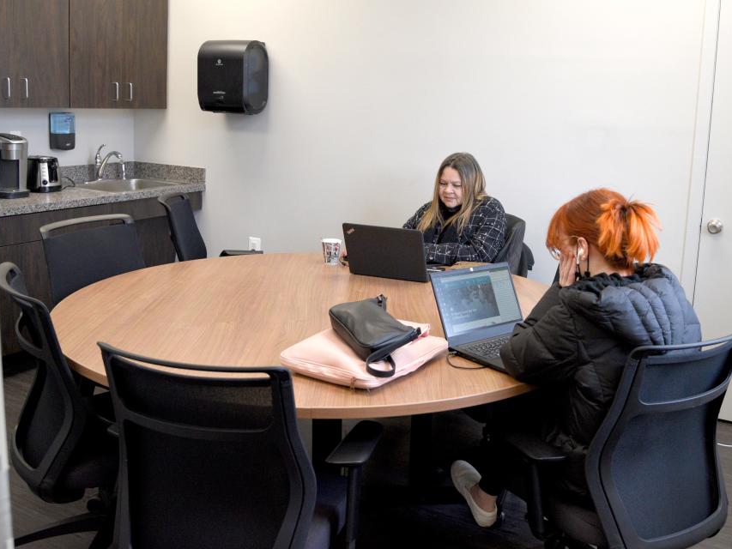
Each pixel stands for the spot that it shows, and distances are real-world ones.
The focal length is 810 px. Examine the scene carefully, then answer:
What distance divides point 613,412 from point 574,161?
2380mm

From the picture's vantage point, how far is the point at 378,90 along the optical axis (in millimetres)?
4581

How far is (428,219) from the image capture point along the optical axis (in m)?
3.87

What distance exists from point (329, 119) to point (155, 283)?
209 centimetres

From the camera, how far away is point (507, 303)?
261cm

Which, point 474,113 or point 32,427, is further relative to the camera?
point 474,113

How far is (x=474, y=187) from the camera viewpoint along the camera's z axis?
3.80 metres

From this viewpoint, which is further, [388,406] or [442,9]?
[442,9]

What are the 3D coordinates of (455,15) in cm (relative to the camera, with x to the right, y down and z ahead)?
(47, -136, 428)

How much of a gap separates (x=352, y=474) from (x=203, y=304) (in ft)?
3.46

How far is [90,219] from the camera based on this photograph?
10.0 feet

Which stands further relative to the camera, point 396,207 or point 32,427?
point 396,207

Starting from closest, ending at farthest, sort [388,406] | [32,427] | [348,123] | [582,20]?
[388,406], [32,427], [582,20], [348,123]

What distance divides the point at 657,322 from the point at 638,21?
2308 mm

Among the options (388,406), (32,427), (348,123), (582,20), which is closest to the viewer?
(388,406)

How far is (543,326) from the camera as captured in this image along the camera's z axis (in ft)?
6.70

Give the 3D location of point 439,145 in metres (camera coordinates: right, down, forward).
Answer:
(0.40, -0.70, 4.43)

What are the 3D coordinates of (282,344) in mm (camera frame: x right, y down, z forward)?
(-239, 201, 2322)

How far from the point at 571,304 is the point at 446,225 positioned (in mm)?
1887

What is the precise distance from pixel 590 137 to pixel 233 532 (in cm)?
293

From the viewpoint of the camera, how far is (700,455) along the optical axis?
211 cm

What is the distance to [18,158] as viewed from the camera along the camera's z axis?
14.2 feet

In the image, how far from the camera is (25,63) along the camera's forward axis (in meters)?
4.27
